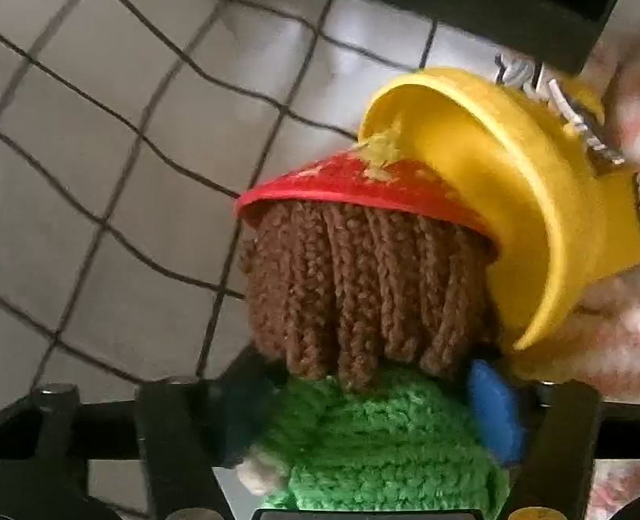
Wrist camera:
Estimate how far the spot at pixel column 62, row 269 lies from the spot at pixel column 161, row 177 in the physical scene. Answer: about 2.1 in
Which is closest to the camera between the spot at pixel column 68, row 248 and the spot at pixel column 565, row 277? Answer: the spot at pixel column 565, row 277
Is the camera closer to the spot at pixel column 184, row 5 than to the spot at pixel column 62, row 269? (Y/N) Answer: N
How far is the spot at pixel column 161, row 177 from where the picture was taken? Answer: about 7.7 in
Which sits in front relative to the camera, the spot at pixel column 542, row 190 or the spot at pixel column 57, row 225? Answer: the spot at pixel column 542, row 190
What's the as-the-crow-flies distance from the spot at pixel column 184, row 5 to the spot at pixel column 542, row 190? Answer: about 6.1 in
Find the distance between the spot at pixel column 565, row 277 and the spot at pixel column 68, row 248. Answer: about 5.4 in
